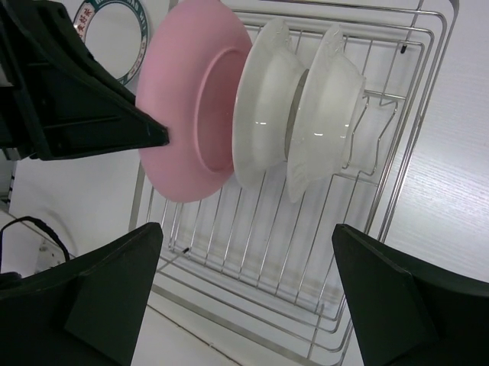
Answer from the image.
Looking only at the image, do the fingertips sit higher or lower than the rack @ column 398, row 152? Lower
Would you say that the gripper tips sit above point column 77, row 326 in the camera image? Yes
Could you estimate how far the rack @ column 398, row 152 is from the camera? 37.7 centimetres
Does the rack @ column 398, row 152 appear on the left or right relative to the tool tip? Right
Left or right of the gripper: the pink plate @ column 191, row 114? Left
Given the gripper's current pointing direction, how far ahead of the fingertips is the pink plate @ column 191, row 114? 11.6 centimetres
